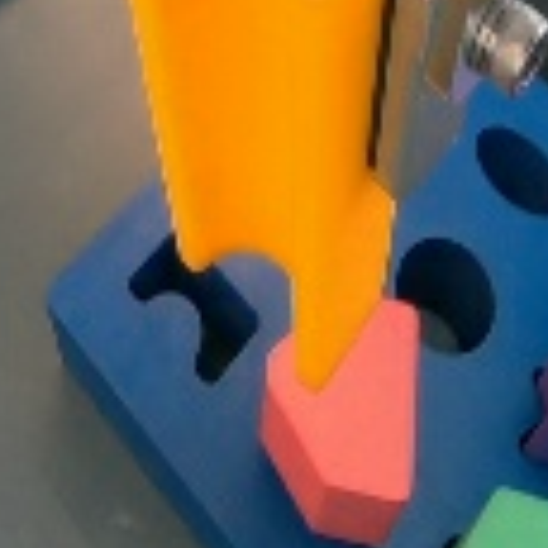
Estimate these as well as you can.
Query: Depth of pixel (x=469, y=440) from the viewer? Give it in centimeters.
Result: 30cm
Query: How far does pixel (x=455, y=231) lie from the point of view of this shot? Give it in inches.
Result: 13in
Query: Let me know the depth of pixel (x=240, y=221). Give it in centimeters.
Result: 18cm
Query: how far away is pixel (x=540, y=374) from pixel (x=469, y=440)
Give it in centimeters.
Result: 4cm
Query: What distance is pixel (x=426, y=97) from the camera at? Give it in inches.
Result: 5in
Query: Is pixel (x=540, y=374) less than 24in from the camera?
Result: Yes
